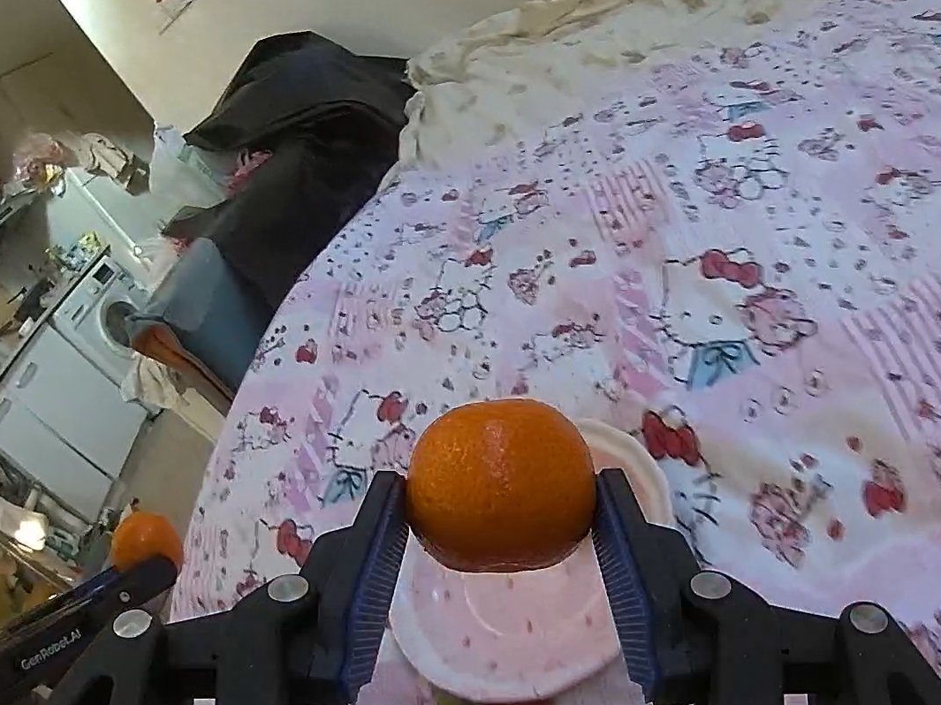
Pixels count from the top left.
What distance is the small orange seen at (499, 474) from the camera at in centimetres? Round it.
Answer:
Depth: 10cm.
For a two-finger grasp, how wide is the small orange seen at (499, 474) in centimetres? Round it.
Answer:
Just about 4cm.
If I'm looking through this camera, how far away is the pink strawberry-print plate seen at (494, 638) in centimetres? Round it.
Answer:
Roughly 31cm from the viewpoint.
